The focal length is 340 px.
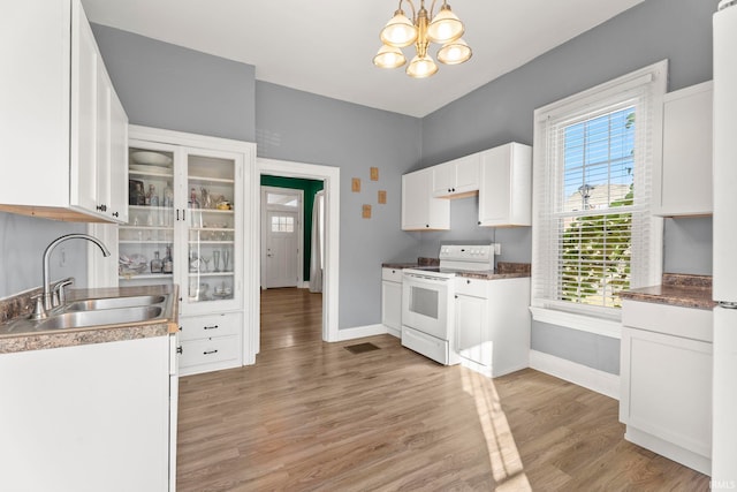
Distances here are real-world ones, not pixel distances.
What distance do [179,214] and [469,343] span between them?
299cm

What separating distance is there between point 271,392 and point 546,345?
2.51 metres

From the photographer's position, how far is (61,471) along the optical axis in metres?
1.23

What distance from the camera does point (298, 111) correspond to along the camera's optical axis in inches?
157

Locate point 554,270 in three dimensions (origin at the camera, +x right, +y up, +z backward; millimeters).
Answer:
(1713, -223, -3148)

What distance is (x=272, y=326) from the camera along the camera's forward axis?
480 centimetres

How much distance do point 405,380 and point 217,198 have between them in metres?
2.50

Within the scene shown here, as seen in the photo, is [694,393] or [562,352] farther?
[562,352]

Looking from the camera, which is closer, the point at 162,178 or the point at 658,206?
the point at 658,206

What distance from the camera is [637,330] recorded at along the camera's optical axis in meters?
2.03

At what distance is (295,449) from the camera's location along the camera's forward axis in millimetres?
2025

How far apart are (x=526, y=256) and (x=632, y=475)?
6.32 ft

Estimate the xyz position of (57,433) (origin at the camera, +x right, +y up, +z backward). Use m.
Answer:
(-1.12, -0.67, -1.22)

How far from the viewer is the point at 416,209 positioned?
14.7 ft

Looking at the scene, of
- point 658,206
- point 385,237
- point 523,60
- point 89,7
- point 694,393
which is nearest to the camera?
point 694,393

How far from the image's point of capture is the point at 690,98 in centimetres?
206

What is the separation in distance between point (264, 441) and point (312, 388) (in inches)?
30.5

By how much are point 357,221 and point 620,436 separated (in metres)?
3.20

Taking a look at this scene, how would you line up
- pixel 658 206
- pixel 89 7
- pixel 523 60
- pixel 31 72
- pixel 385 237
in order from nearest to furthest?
pixel 31 72 < pixel 658 206 < pixel 89 7 < pixel 523 60 < pixel 385 237

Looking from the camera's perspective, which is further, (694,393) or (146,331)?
(694,393)

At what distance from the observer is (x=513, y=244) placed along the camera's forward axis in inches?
139

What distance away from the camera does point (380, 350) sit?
12.6 feet

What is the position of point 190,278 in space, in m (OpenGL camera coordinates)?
(-1.69, -0.31, -3.25)
